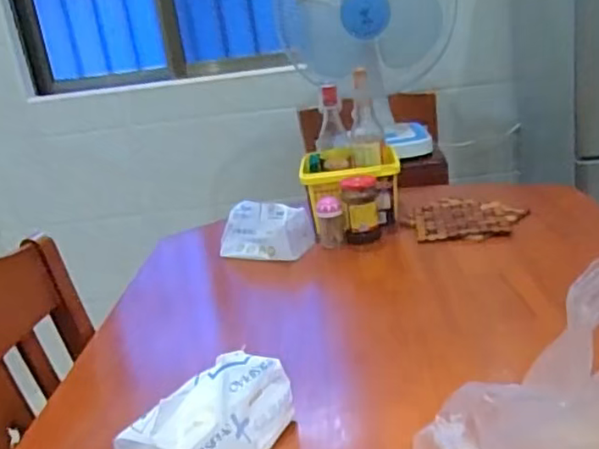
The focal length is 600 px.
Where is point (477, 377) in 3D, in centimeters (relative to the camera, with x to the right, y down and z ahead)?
(19.4, 16.7, 64.8)

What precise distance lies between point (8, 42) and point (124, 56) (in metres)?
0.354

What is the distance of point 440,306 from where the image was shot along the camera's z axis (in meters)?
0.817

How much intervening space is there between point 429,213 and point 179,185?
126.4 centimetres

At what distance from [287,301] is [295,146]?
4.603ft

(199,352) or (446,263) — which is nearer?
(199,352)

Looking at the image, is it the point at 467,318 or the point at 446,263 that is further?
the point at 446,263

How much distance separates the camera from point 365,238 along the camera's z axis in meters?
1.107

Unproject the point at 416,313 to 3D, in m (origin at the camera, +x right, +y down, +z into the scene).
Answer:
(0.159, 0.120, 0.813)

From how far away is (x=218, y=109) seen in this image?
2.193m

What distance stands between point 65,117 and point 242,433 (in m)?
1.727

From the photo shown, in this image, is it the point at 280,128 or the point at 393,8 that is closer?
the point at 393,8

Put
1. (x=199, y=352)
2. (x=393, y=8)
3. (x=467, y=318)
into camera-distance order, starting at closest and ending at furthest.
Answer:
(x=467, y=318), (x=199, y=352), (x=393, y=8)

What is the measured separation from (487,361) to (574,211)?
54.2cm

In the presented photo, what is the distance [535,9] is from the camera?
1.755 metres

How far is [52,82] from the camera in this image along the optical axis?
6.909 ft

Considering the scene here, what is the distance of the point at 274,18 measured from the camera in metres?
2.060

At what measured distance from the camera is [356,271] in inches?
39.17

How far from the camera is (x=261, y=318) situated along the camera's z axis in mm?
860

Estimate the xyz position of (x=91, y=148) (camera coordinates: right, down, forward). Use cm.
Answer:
(-70.0, -25.5, 207.3)

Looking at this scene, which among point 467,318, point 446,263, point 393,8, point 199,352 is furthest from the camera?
point 393,8

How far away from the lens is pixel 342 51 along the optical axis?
5.233 feet

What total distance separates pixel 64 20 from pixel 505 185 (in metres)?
1.578
